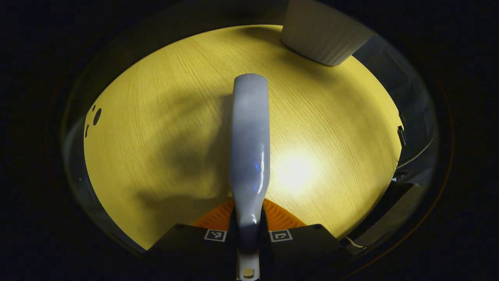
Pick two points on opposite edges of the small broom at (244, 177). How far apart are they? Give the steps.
True size ≈ 3.3 cm
Edges: (229, 177), (269, 177)
Size in pixels = 269 - 229 = 40 px
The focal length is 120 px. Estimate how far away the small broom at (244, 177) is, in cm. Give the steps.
Depth = focal length * true size / size in pixels = 120 * 3.3 / 40 = 9.9 cm
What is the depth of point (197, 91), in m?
0.131
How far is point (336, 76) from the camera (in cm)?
17.5
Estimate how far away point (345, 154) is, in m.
0.141
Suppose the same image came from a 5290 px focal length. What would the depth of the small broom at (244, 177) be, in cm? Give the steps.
Depth = focal length * true size / size in pixels = 5290 * 3.3 / 40 = 436.4 cm
